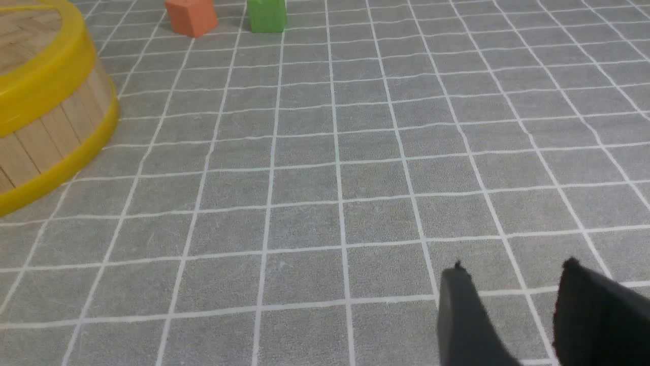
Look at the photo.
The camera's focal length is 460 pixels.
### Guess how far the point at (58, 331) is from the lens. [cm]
about 26.1 cm

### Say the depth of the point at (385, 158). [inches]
about 13.6 in

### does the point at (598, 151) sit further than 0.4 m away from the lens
no

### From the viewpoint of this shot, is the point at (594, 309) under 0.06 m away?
no

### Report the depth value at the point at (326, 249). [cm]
about 28.7 cm

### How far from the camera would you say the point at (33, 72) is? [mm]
about 308 mm

